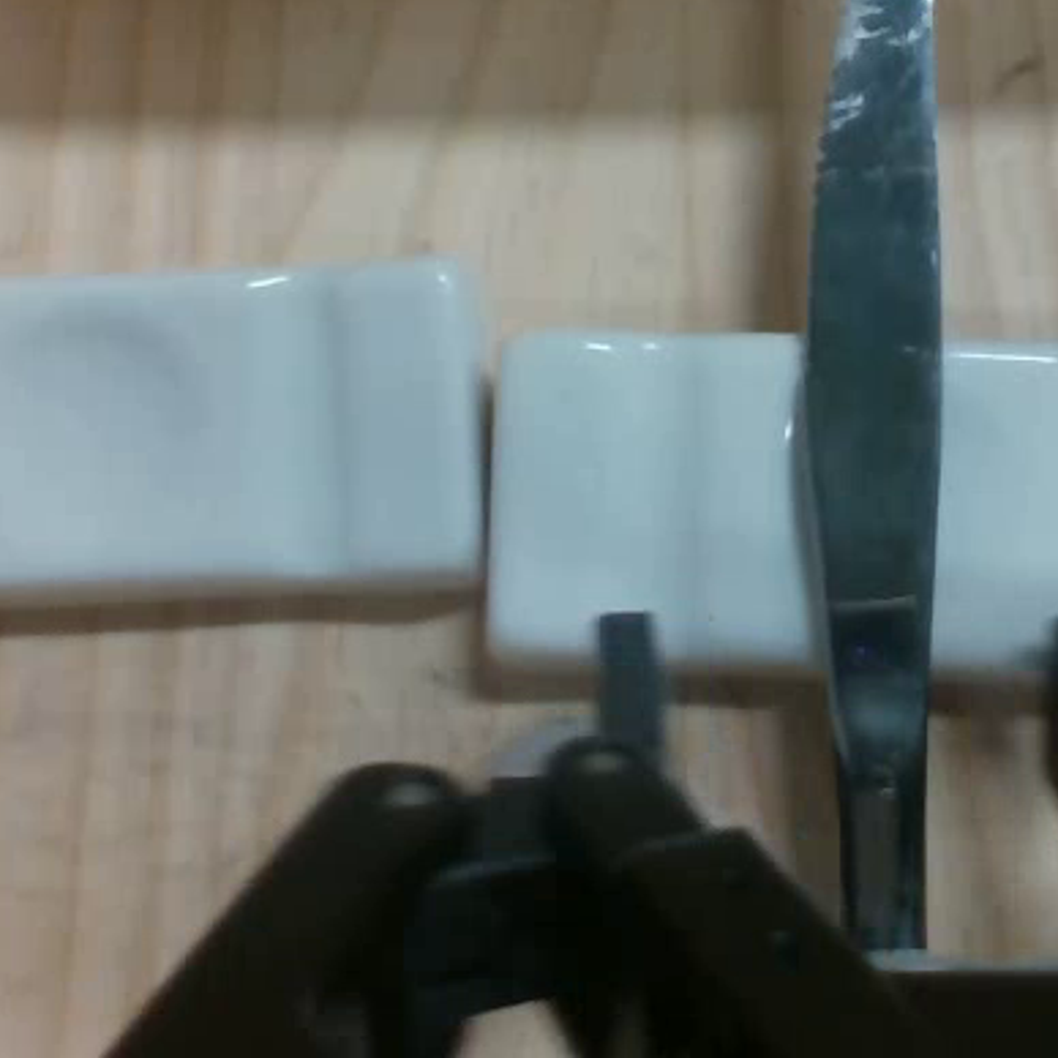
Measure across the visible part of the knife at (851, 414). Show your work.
True size ≈ 1.7 cm
Edges: (805, 414), (939, 414)
Size in the image = 939 - 805 = 134 px
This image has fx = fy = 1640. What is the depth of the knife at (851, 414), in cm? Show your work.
Distance = focal length * true size / size in the image = 1640 * 1.7 / 134 = 20.8 cm
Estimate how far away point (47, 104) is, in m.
0.264
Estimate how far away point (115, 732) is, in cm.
23.6
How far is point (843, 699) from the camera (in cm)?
21.3
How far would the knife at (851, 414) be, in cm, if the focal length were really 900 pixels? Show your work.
Distance = focal length * true size / size in the image = 900 * 1.7 / 134 = 11.4 cm
